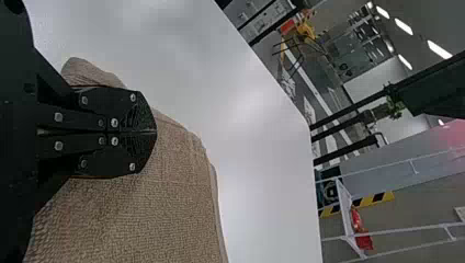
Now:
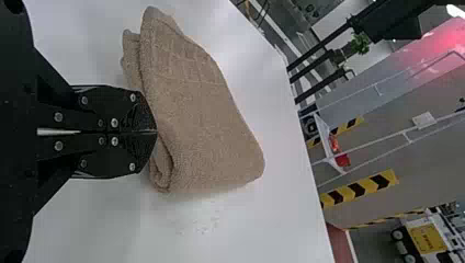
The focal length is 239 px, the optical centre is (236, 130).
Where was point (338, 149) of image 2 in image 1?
[359, 226]
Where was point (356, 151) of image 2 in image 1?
[383, 236]
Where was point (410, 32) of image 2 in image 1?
[458, 111]
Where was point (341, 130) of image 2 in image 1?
[365, 203]
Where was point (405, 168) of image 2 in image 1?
out of view
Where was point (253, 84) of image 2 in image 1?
[263, 166]
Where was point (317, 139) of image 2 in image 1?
[336, 207]
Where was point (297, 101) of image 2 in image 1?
[318, 162]
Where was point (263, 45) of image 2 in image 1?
[287, 110]
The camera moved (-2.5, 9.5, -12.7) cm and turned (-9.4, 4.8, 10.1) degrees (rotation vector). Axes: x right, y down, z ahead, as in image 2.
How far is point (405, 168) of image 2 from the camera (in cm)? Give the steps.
Match in image 1: out of view, so can't triangulate
Estimated depth: about 178.5 cm
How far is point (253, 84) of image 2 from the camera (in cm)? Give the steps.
Match in image 1: (263, 166)
Lens distortion: small
With the camera's turn undone = (263, 166) rotated by (9.4, -4.8, -10.1) degrees = (245, 123)
Parallax in y = 123 - 84 = 39 px
Pixels from centre = 123 - 130 = -7 px
Depth = (focal length * move down - pixels from centre * move ahead) / parallax = (239 * 9.5 - (-7) * (-12.7)) / 39 = (2270.5 - 88.9) / 39 = 2181.6 / 39 = 55.9 cm
